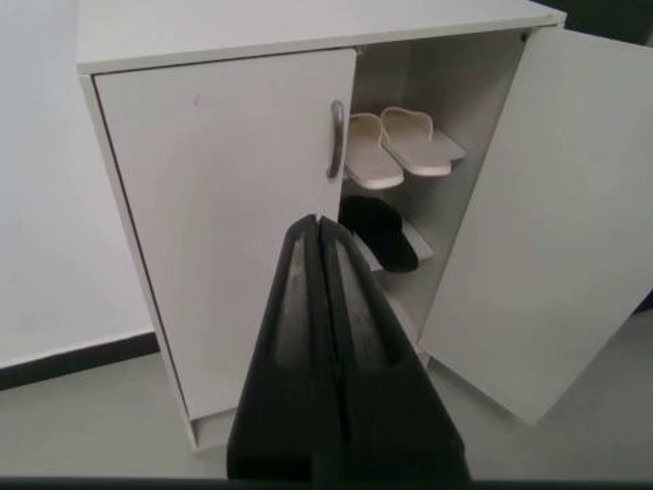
The spot at pixel (431, 189) has a depth from the camera of 71.8 cm.
distance from the spot at pixel (91, 453) to the spot at pixel (202, 97) is roughly 71.1 cm
A string stretched from the spot at pixel (231, 202) to the spot at pixel (36, 440) would measure 67.3 cm.
Relative to the camera, the spot at pixel (91, 453) sits at a depth of 75.3 cm.
Seen from the camera, the spot at pixel (580, 444) lies at a depth of 90.7 cm.
The straight-line distance between the spot at pixel (431, 189) and the spot at pixel (580, 444) is 60.4 cm.
Comparing the spot at pixel (202, 97) and the spot at pixel (487, 325), the more distant object is the spot at pixel (487, 325).
The spot at pixel (36, 440) appears at a camera distance of 75.6 cm.
